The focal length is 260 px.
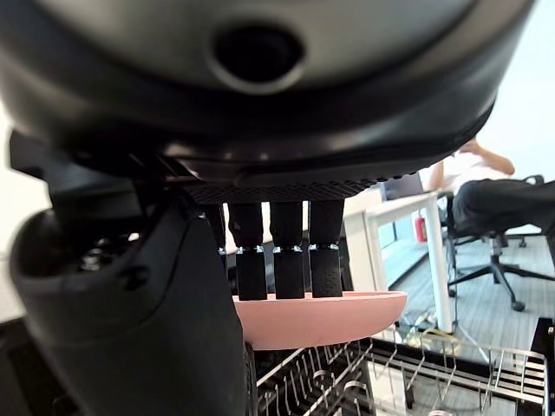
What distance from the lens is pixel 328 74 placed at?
0.155 ft

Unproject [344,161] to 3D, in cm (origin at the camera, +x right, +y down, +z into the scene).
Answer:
(1.7, -1.4, 6.4)

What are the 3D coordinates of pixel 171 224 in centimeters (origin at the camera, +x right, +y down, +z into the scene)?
(-2.3, 0.1, 5.8)

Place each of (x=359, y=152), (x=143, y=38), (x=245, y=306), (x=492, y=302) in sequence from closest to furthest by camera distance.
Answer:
(x=143, y=38) < (x=359, y=152) < (x=245, y=306) < (x=492, y=302)

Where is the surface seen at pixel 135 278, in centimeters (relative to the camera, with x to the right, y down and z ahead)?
(-2.7, 1.1, 5.0)

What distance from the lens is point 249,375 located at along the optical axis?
0.354 feet

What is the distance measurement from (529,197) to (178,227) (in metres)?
1.832

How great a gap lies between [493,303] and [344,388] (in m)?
1.274

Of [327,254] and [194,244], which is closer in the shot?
[194,244]

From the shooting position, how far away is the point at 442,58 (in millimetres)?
45

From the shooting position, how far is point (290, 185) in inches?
3.30

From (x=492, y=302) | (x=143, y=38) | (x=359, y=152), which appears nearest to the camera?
(x=143, y=38)

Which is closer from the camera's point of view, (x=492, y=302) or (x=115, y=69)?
(x=115, y=69)

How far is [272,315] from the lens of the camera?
120 mm

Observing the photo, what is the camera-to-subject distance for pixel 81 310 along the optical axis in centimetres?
4.8

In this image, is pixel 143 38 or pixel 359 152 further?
pixel 359 152

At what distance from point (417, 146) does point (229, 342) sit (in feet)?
0.226

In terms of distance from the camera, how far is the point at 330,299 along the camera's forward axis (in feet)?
0.402

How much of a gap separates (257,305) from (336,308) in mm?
36

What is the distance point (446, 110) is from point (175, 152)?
0.057m

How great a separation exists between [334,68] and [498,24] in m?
0.029

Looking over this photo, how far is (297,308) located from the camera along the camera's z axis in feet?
0.394

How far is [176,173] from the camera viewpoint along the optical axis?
6.1 cm
